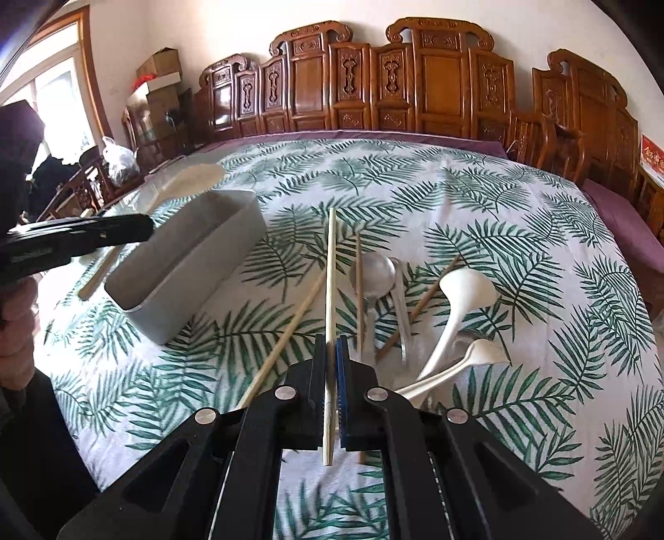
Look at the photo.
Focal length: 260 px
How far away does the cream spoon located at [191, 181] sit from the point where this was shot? The cream spoon located at [191, 181] has a depth from the camera of 15.7 centimeters.
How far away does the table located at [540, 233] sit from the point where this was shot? The table located at [540, 233] has a depth from the camera of 25.6 centimeters.
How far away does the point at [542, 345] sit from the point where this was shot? The point at [542, 345] has a depth from the camera of 15.6 centimeters.
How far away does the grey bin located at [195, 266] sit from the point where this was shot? The grey bin located at [195, 266] has a depth from the camera of 22.0 centimeters.
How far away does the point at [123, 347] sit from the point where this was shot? The point at [123, 347] has a depth from the camera of 20.8 centimeters.
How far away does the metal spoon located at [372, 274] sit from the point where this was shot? The metal spoon located at [372, 274] has a depth from the camera of 24.0 centimeters.
